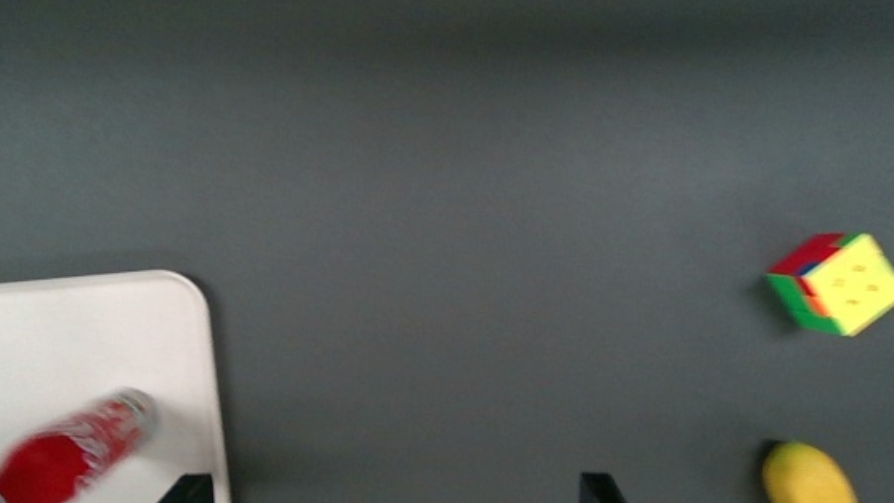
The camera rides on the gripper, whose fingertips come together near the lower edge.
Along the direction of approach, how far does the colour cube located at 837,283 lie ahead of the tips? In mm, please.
301 mm

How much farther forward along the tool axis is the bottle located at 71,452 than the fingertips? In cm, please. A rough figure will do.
22 cm

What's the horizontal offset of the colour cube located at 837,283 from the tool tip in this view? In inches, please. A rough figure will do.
12 in to the right

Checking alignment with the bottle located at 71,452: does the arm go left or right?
left

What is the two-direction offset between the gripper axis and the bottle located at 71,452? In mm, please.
217 mm to the left, 89 mm down

